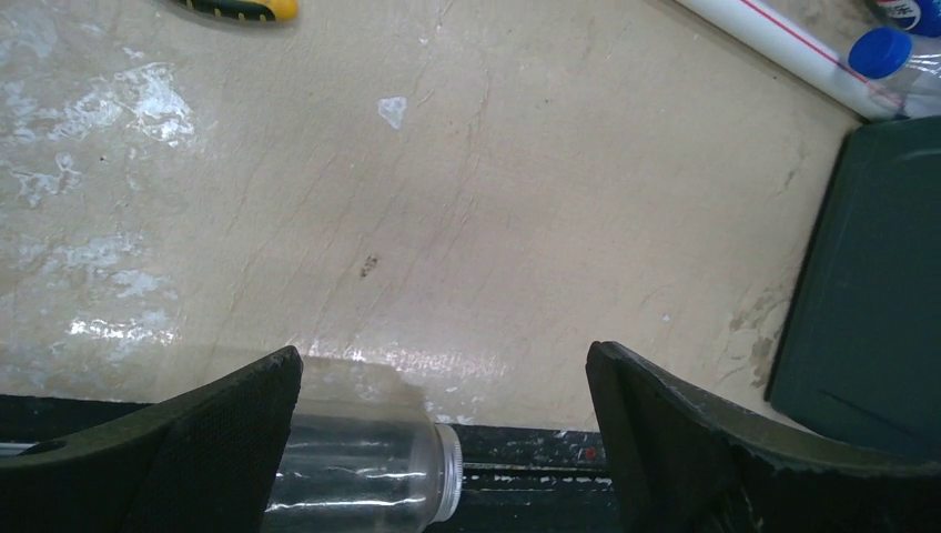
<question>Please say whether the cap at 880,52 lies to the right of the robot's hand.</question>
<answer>Yep.</answer>
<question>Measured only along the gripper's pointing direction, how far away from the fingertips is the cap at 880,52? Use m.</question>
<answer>Around 0.249 metres.</answer>
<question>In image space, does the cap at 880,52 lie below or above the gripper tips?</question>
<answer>Above.</answer>
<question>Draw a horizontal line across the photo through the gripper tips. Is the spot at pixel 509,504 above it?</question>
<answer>Nope.</answer>
